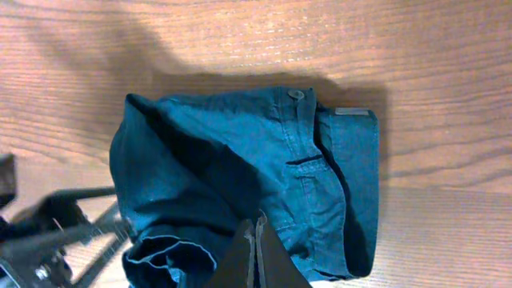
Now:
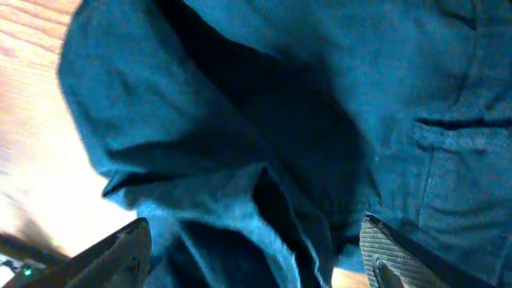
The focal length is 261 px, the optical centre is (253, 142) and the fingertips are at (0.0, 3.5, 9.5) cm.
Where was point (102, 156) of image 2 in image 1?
[132, 212]
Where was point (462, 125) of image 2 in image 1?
[301, 161]
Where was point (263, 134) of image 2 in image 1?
[218, 189]
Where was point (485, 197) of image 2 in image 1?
[332, 198]
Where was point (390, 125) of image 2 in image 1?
[276, 168]
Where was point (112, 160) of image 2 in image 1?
[138, 214]
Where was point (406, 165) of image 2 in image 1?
[295, 191]
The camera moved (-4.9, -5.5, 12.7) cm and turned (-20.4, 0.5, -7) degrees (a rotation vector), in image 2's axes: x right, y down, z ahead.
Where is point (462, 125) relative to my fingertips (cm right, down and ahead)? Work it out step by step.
Match in image 1: (301, 161)
Lens distortion: small
Without the rotation = (301, 161) rotated by (20.4, -0.5, 7) degrees = (303, 72)
Shift in x = 303 - 462 = -159 px
Pixels from centre = 303 - 253 = 50 px
Depth = (focal length · move right - pixels from centre · move ahead) / shift = (261 · (-4.9) - 50 · 12.7) / (-159) = (-1278.9 - 635) / (-159) = -1913.9 / (-159) = 12.0 cm
Right of the camera = (x - centre x) · depth / focal length = (462 - 253) · 12.0 / 261 = 9.6 cm
Down from the camera = (y - centre y) · depth / focal length = (125 - 142) · 12.0 / 261 = -0.8 cm
From the fingertips = (right, down, depth) - fingertips = (9.6, -0.8, 12.0) - (0.0, 3.5, 9.5) = (9.6, -4.3, 2.5) cm
Would the fingertips close on that exact spot? no
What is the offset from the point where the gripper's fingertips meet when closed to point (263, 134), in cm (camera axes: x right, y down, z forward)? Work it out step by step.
Match in image 1: (218, 189)
Lens distortion: small
Without the rotation = (218, 189) rotated by (20.4, -0.5, 7) degrees = (216, 90)
Shift in x = 216 - 263 = -47 px
Pixels from centre = 216 - 253 = -37 px
Depth = (focal length · move right - pixels from centre · move ahead) / shift = (261 · (-4.9) - (-37) · 12.7) / (-47) = (-1278.9 - (-469.9)) / (-47) = -809 / (-47) = 17.2 cm
Right of the camera = (x - centre x) · depth / focal length = (263 - 253) · 17.2 / 261 = 0.7 cm
Down from the camera = (y - centre y) · depth / focal length = (134 - 142) · 17.2 / 261 = -0.5 cm
From the fingertips = (right, down, depth) - fingertips = (0.7, -0.5, 17.2) - (0.0, 3.5, 9.5) = (0.7, -4.0, 7.7) cm
Would the fingertips close on that exact spot? no
